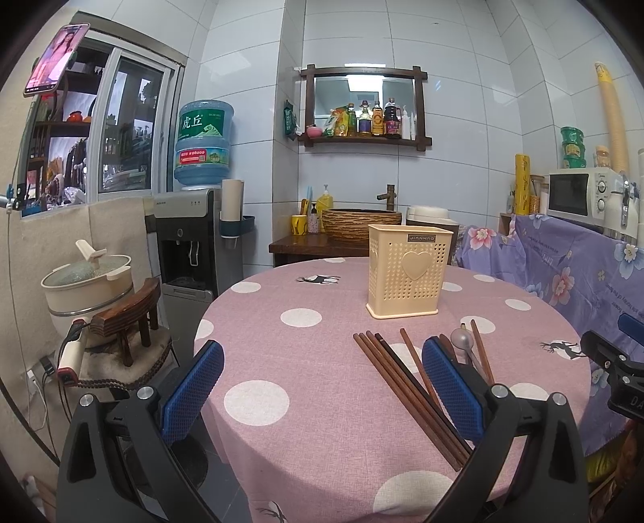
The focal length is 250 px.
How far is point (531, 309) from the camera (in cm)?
41.0
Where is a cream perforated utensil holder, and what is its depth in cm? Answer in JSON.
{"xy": [407, 258], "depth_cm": 38.5}
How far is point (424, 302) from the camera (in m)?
0.418
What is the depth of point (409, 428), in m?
0.190
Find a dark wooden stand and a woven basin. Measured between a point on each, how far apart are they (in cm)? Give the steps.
Dark wooden stand: at (292, 249), depth ≈ 105.6 cm
Woven basin: at (343, 224), depth ≈ 103.6 cm
Difference across the image ≈ 24.3 cm
Depth difference = 105.6 - 103.6 = 2.0 cm
Distance = √(difference across the image² + depth difference²) = √(24.3² + 2.0²) = 24.4 cm
